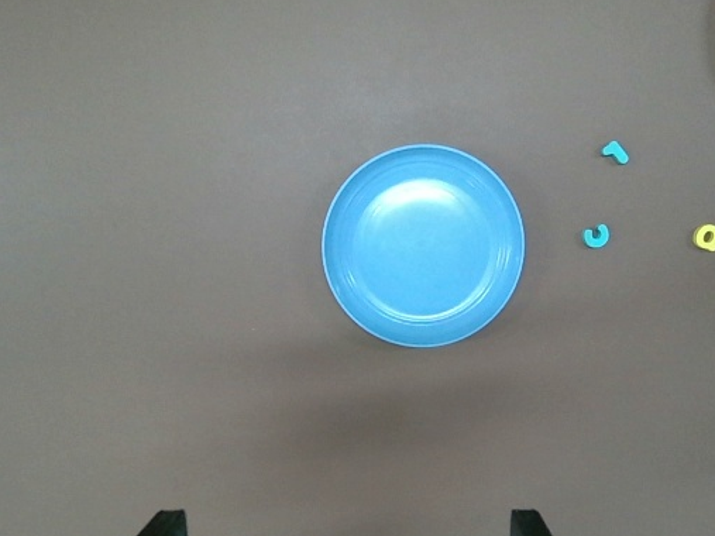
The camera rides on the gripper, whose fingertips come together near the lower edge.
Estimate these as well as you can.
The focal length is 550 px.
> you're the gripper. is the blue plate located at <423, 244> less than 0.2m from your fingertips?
no
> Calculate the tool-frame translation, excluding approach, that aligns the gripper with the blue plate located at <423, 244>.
0.048m right; 0.099m up
